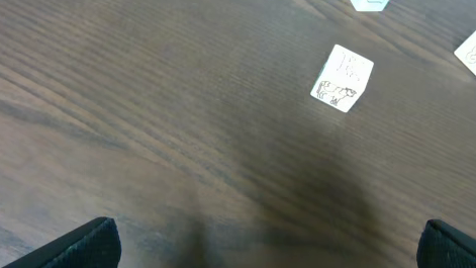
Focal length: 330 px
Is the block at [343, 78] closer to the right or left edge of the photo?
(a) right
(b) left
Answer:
a
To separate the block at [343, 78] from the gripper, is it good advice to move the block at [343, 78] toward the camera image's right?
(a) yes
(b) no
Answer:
a
